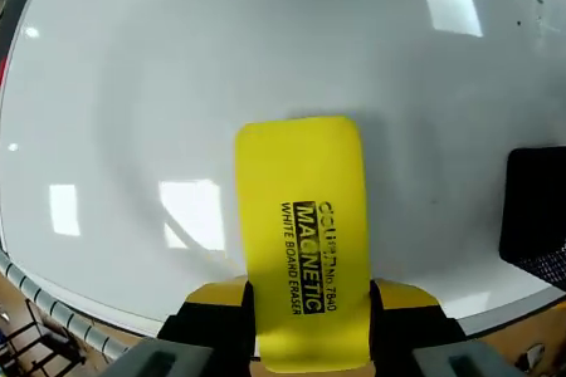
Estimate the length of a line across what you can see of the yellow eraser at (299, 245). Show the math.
True span ~ 4.5 cm
Edges: (245, 249), (366, 241)
Span in pixels = sqrt((366 - 245)**2 + (249 - 241)**2) = 121 px
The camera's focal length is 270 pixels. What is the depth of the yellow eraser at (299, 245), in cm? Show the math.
Depth = focal length * true span / span in pixels = 270 * 4.5 / 121 = 10.0 cm
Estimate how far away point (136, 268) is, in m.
0.131
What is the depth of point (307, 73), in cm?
13.0
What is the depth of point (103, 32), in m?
0.129
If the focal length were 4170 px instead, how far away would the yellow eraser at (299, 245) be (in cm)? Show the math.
Depth = focal length * true span / span in pixels = 4170 * 4.5 / 121 = 155.1 cm
